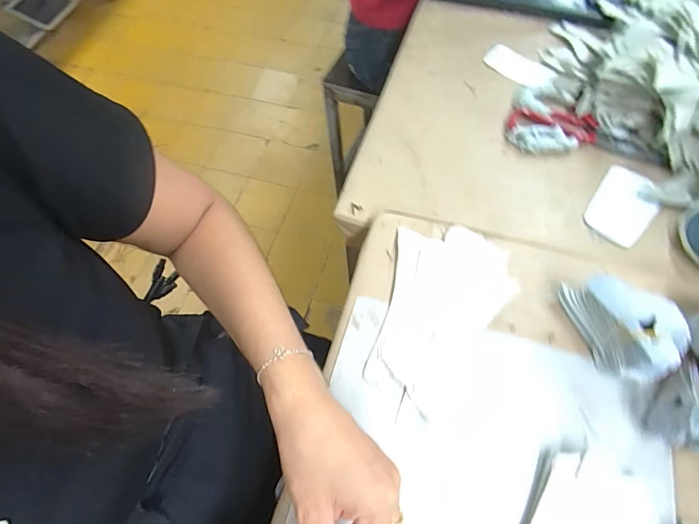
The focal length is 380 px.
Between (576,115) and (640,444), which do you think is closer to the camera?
(640,444)

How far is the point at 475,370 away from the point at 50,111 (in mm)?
377

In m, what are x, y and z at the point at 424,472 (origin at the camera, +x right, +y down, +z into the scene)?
(0.064, 0.182, 0.326)

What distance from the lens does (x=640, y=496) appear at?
0.305m

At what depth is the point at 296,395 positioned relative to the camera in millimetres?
249

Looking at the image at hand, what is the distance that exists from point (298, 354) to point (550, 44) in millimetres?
644

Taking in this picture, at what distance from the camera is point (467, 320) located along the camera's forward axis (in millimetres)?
380

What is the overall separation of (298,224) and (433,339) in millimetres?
1027

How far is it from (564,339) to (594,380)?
4.3 cm

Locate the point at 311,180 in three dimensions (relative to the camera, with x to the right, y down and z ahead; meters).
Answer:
(-0.141, -0.304, 1.414)

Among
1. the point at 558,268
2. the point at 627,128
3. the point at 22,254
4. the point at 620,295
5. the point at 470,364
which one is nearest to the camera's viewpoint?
the point at 22,254

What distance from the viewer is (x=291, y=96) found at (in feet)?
5.301

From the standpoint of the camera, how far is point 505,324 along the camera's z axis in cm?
38.0

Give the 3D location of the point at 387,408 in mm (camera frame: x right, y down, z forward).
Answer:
(35, 136, 352)

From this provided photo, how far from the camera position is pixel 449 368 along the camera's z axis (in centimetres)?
36.4

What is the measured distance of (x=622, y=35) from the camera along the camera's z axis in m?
0.564

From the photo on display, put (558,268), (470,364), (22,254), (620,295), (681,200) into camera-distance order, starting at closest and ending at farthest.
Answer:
(22,254)
(620,295)
(470,364)
(558,268)
(681,200)

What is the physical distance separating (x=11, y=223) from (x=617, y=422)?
1.483 ft

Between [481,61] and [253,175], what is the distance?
1.042 meters

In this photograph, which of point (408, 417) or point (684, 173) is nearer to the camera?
point (408, 417)

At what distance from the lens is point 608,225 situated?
46.1cm

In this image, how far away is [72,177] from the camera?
0.765 ft

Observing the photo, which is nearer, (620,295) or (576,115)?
(620,295)
